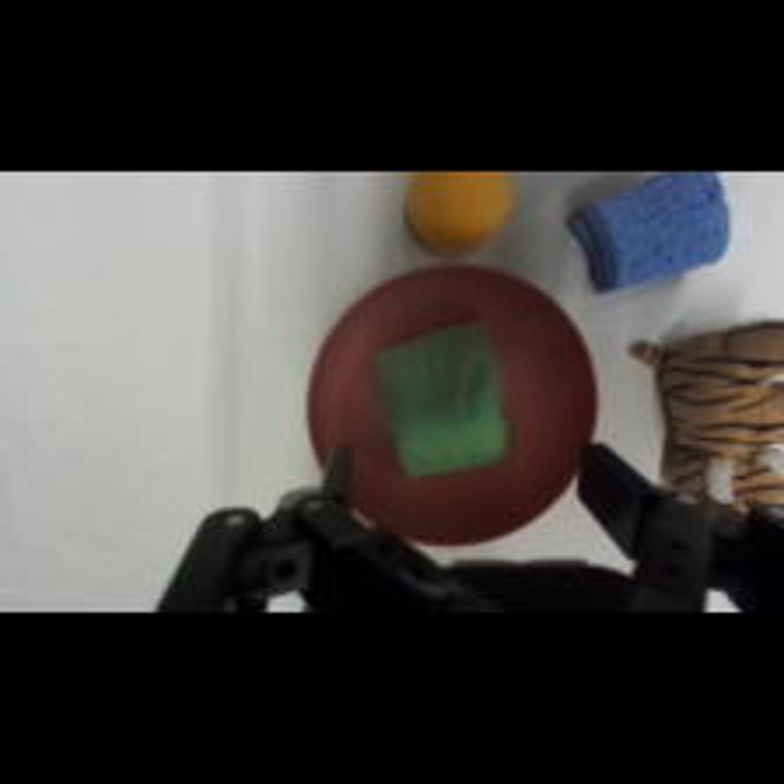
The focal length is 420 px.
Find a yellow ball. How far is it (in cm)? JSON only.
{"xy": [453, 211], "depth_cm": 24.2}
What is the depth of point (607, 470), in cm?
13.2
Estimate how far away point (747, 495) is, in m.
0.28
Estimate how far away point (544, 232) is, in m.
0.29
